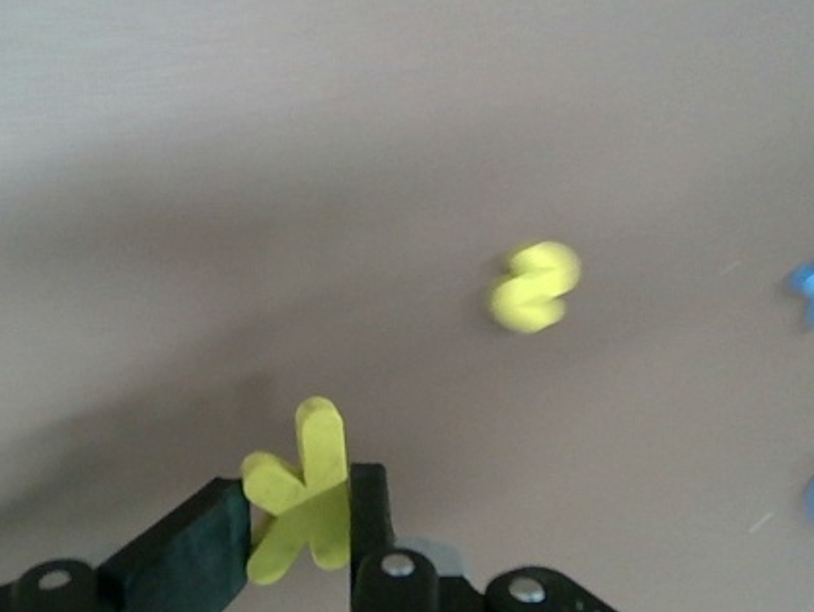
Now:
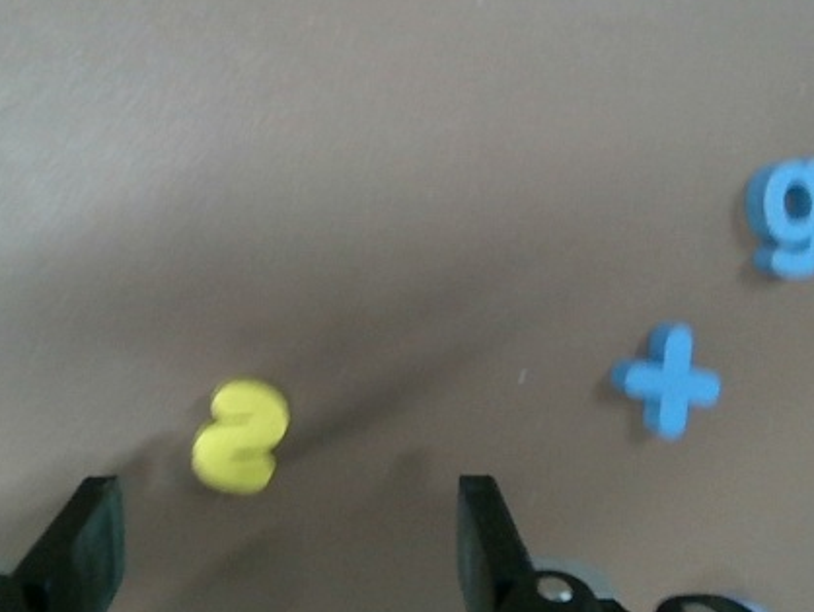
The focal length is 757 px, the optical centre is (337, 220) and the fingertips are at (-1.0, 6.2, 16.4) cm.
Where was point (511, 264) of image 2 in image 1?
[734, 177]
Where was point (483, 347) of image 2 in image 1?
[703, 244]
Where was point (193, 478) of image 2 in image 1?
[484, 319]
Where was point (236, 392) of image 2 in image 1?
[540, 250]
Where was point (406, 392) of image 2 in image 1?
[646, 270]
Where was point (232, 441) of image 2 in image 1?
[531, 289]
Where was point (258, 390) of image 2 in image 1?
[559, 250]
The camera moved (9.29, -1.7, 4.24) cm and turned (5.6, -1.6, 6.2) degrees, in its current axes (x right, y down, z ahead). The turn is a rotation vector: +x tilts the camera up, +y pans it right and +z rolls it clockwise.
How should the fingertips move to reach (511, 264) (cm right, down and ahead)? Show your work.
In image 1: (734, 177)
Lens distortion: small
With the camera's turn undone = (734, 177) rotated by (-5.6, 1.6, -6.2) degrees = (757, 207)
Parallax in x = 757 − 511 = 246 px
Pixels from centre = 757 − 337 = 420 px
Depth = (focal length × move right − pixels from centre × move ahead) / parallax = (757 × 9.29 − 420 × 4.24) / 246 = (7032.53 − 1780.8) / 246 = 5251.73 / 246 = 21.3 cm
Right of the camera = (x − centre x) × depth / focal length = (511 − 337) × 21.3 / 757 = 4.9 cm
Down from the camera = (y − centre y) × depth / focal length = (264 − 220) × 21.3 / 757 = 1.2 cm
Offset = (right, down, depth) − fingertips = (4.9, 1.2, 21.3) − (-1.0, 6.2, 16.4) = (5.9, -5.0, 4.9) cm
Between the fingers? no
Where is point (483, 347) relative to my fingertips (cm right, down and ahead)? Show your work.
In image 1: (703, 244)
Lens distortion: small
With the camera's turn undone = (703, 244) rotated by (-5.6, 1.6, -6.2) degrees = (736, 277)
Parallax in x = 736 − 483 = 253 px
Pixels from centre = 736 − 337 = 399 px
Depth = (focal length × move right − pixels from centre × move ahead) / parallax = (757 × 9.29 − 399 × 4.24) / 253 = (7032.53 − 1691.76) / 253 = 5340.77 / 253 = 21.1 cm
Right of the camera = (x − centre x) × depth / focal length = (483 − 337) × 21.1 / 757 = 4.1 cm
Down from the camera = (y − centre y) × depth / focal length = (347 − 220) × 21.1 / 757 = 3.5 cm
Offset = (right, down, depth) − fingertips = (4.1, 3.5, 21.1) − (-1.0, 6.2, 16.4) = (5.1, -2.7, 4.7) cm
Between the fingers? no
